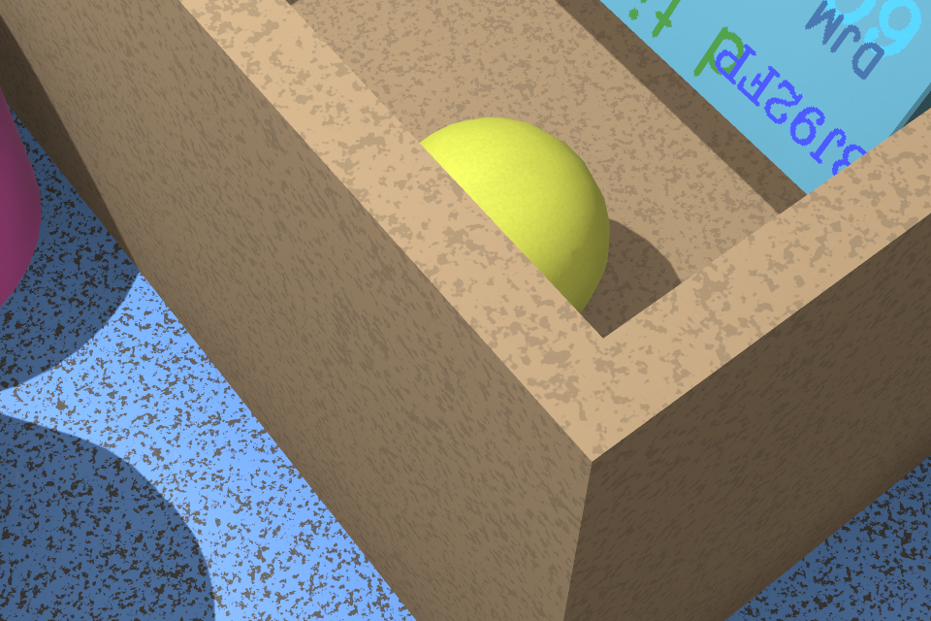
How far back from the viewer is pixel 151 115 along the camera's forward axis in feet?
1.039

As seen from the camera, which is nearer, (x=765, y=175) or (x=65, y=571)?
(x=65, y=571)

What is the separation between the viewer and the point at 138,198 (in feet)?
1.230

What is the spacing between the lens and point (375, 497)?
0.341 m

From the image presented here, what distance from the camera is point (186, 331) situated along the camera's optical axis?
0.420 m

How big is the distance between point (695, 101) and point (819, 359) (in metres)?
0.210

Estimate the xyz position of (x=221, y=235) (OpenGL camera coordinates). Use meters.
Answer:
(-0.050, 0.015, -0.324)

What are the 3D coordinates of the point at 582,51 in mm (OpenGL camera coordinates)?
(34, 76, -464)

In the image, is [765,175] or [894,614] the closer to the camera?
[894,614]

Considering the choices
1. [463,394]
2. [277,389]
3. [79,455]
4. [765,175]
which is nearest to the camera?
[463,394]

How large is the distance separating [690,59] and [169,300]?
0.153 meters

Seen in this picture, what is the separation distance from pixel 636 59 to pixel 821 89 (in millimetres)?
137

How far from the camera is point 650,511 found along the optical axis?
25.7 centimetres

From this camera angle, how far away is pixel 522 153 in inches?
14.68

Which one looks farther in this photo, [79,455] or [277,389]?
[79,455]

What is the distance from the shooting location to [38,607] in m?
0.382

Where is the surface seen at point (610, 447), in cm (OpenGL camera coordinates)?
(2.0, -1.9, -21.7)

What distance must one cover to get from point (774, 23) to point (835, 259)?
0.117 metres

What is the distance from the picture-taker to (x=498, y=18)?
1.543 ft

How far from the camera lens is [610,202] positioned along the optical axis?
438 millimetres

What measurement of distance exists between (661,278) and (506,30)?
9.5 cm

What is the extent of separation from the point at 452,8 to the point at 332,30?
3.7cm

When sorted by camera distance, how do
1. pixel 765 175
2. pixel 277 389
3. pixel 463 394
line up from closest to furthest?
pixel 463 394 → pixel 277 389 → pixel 765 175
